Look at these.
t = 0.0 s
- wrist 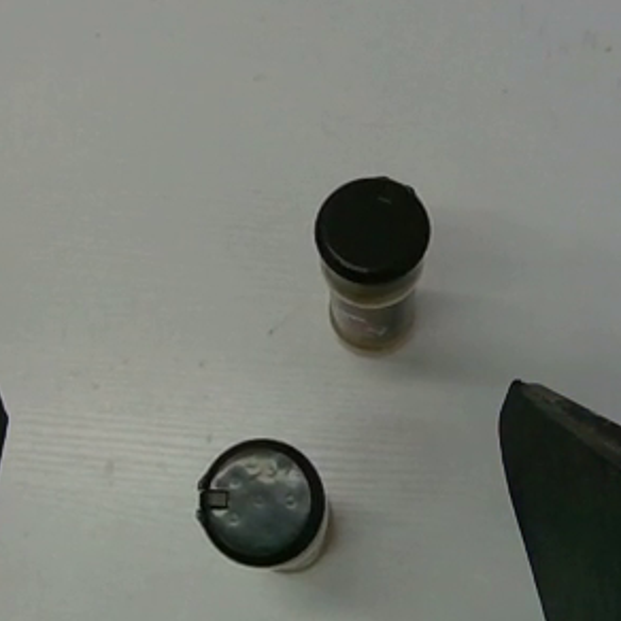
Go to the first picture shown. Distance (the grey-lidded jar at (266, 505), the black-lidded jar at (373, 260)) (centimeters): 9.0
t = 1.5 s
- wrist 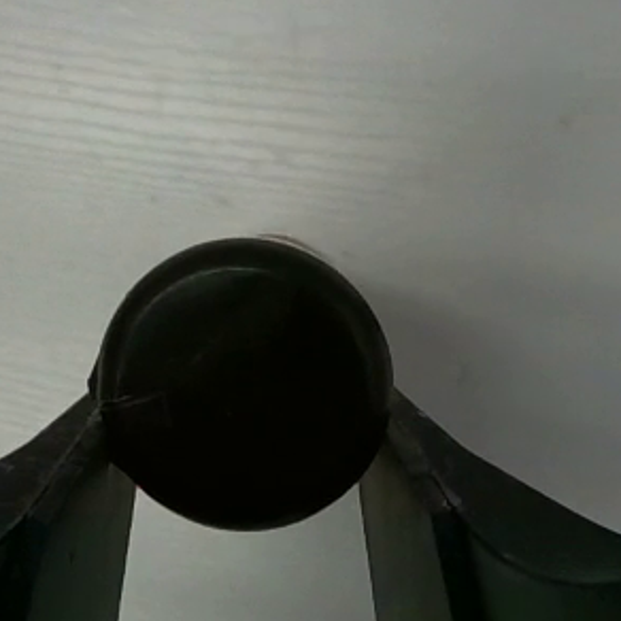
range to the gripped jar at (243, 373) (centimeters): 11.3
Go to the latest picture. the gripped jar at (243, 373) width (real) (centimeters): 4.0
